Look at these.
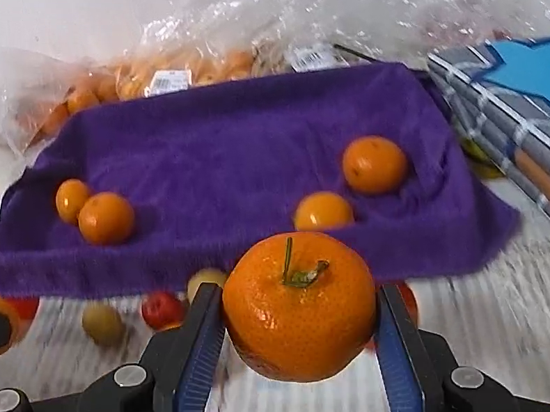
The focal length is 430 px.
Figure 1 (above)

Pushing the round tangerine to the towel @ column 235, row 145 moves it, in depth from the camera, farther
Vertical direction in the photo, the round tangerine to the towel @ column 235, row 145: up.
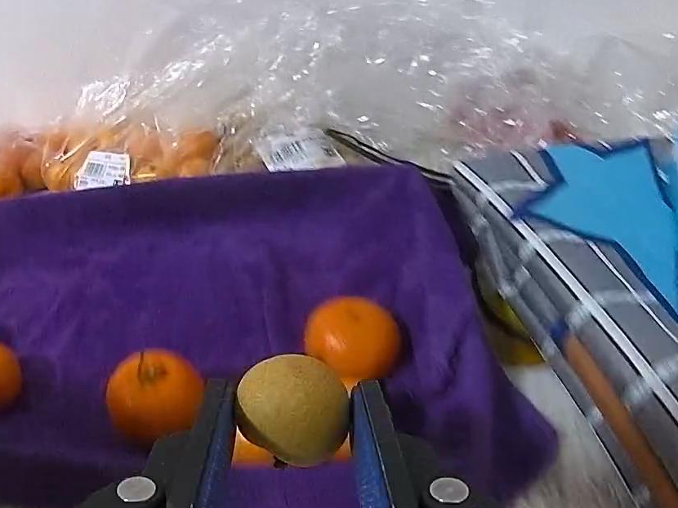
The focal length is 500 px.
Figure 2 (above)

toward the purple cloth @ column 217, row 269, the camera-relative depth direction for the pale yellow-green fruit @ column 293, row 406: farther
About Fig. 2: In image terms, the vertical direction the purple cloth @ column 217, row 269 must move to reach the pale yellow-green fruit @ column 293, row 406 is down.
